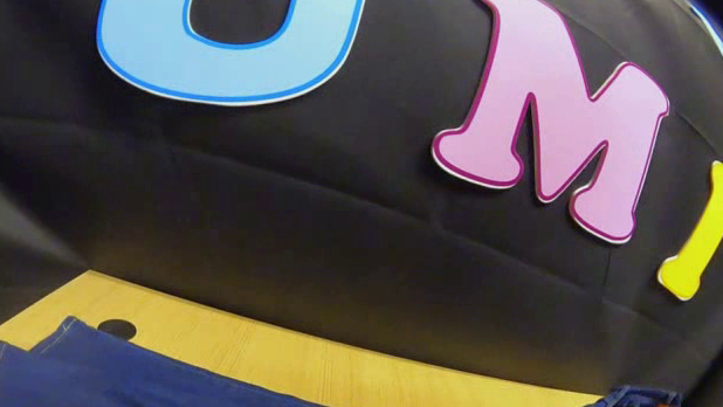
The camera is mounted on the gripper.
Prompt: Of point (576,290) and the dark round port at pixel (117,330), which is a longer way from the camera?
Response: point (576,290)

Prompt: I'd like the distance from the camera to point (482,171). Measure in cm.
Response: about 42.5 cm

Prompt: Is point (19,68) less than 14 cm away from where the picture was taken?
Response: no

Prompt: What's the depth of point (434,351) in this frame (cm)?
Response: about 55.3 cm

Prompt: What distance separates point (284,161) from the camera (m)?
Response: about 0.418 m

